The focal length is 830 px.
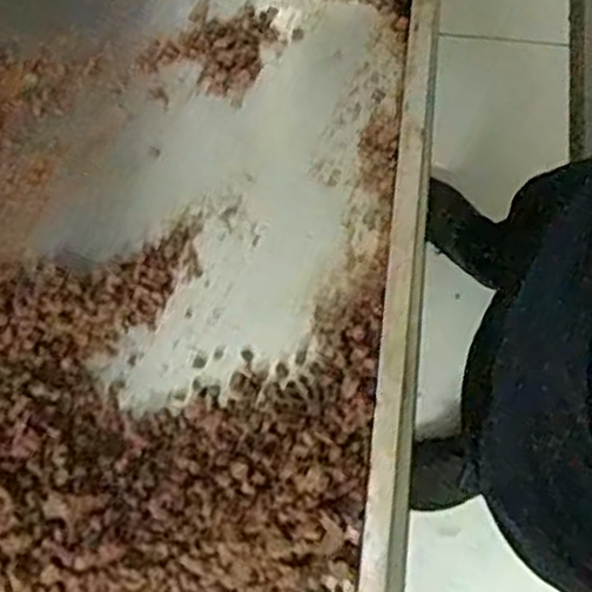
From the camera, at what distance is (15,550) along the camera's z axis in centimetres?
61.9

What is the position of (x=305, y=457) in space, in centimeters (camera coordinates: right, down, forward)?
(0.9, 11.0, 61.1)

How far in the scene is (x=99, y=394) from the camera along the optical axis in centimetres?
65.1

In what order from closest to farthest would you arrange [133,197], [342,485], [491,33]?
[342,485] < [133,197] < [491,33]

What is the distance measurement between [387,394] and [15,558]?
27.4cm

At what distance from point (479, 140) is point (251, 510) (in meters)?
1.047

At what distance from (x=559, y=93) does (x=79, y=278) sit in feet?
3.879

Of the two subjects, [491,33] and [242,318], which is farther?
[491,33]

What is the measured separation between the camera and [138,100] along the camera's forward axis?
67.9 cm

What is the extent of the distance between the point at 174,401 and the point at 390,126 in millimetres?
269

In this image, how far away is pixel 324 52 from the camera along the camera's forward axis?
67.8cm

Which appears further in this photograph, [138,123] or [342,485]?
[138,123]

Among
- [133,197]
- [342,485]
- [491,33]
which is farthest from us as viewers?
[491,33]

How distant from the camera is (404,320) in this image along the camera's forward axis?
636 mm

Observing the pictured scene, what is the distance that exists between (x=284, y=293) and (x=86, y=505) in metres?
0.201

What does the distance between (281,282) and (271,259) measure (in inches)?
0.79

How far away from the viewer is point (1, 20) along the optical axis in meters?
0.689

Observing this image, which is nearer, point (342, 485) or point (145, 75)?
point (342, 485)

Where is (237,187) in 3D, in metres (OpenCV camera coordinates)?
(-0.046, -0.089, 0.670)

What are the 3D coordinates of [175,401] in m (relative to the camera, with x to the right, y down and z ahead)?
(-0.088, 0.074, 0.650)

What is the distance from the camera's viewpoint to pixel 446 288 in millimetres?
1492

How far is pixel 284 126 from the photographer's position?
2.201ft

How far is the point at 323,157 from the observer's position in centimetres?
66.6
